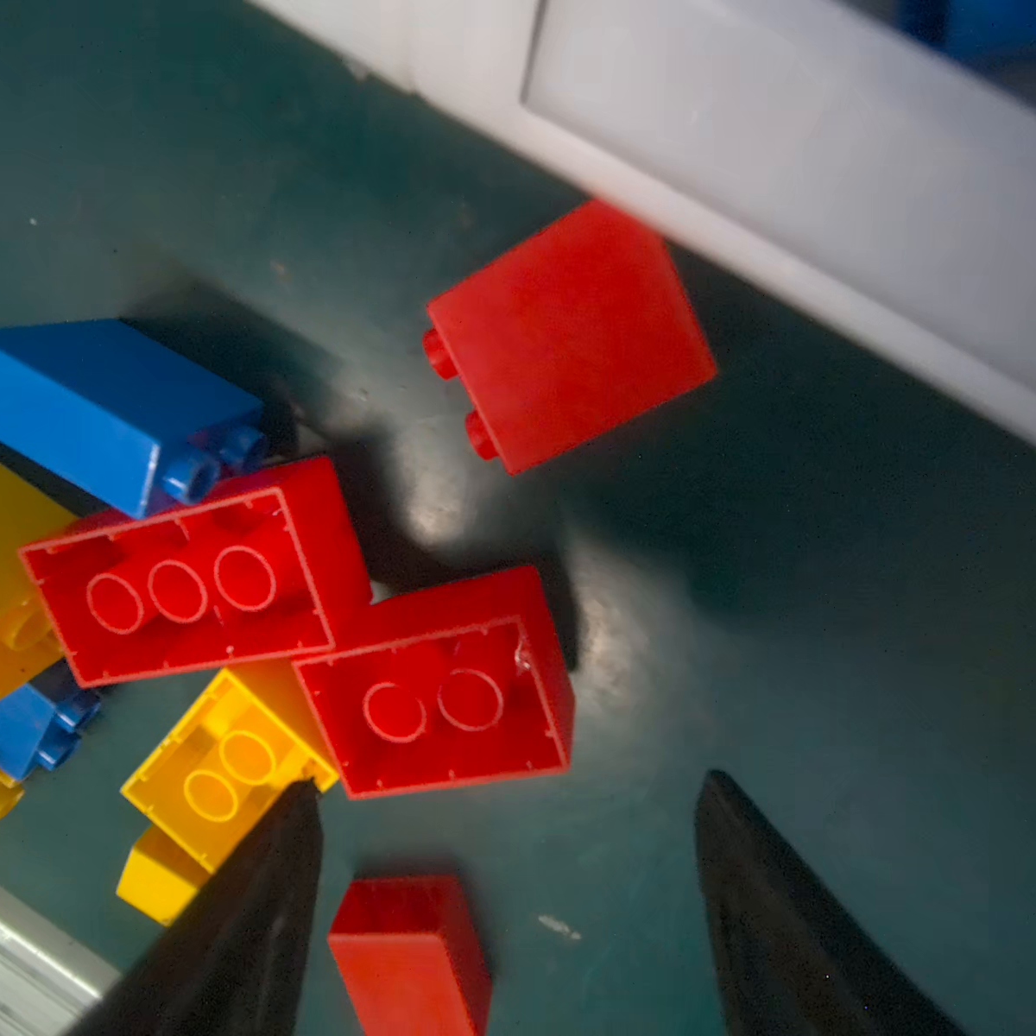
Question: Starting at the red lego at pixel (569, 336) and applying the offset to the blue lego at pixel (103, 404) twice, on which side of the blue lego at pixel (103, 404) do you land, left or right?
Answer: Left.

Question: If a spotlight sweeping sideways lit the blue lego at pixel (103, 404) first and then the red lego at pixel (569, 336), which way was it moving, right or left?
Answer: Right.

